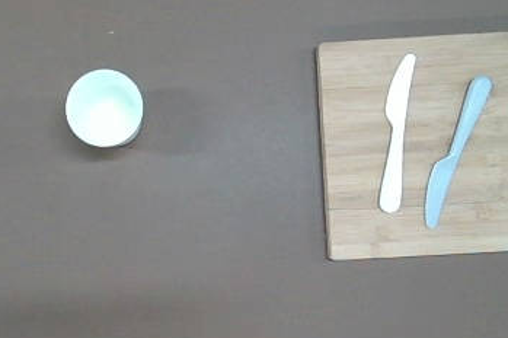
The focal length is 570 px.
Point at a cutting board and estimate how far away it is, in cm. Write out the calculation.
Position in the image: (501, 207)
Opposite edges: (469, 34), (481, 251)
Size in the image = √((481 - 469)² + (251 - 34)²) = 217 px
Real size ≈ 23.8 cm
Distance from the camera = focal length × real size / size in the image = 570 × 23.8 / 217 = 62.5 cm
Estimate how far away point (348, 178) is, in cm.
61.6
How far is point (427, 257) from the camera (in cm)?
62.5
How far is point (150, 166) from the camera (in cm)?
63.4
